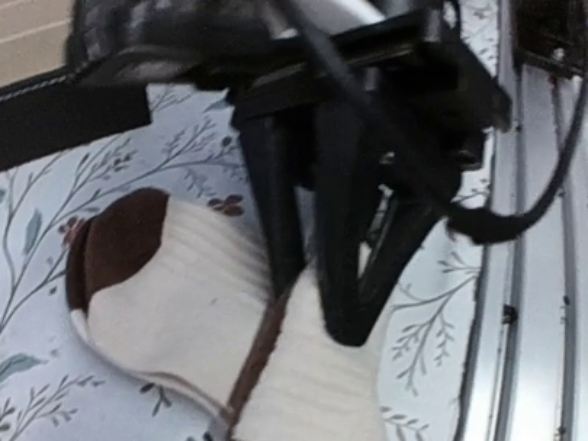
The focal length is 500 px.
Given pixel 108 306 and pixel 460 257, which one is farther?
pixel 460 257

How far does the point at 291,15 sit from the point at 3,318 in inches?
6.75

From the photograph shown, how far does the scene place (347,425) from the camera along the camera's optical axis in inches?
5.11

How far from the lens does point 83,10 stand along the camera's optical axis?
108 millimetres

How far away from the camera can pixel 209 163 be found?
250mm

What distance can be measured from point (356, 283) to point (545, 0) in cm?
34.9

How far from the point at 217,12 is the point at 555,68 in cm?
31.8

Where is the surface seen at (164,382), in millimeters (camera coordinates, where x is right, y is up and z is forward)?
(-45, -55, 161)

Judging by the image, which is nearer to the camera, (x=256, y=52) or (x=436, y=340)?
(x=256, y=52)

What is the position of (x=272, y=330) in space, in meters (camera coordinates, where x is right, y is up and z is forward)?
(-0.007, -0.036, 0.160)

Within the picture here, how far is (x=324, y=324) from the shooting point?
0.156 m

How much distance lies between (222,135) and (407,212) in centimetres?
12.7

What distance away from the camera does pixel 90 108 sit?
24.3 cm

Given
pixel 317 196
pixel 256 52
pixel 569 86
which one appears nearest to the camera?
pixel 256 52

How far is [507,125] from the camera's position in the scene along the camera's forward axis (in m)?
0.170

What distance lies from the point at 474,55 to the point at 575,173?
0.158m

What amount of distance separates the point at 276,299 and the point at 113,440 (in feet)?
0.259

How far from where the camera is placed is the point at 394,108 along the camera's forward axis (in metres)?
0.150

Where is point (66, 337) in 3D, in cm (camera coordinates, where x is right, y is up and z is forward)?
(-9.3, -4.6, 18.3)

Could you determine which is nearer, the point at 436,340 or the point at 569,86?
the point at 436,340

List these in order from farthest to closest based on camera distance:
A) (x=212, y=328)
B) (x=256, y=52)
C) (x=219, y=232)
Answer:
(x=219, y=232), (x=212, y=328), (x=256, y=52)

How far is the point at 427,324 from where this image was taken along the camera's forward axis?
0.194 m

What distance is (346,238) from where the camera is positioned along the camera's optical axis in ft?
0.495
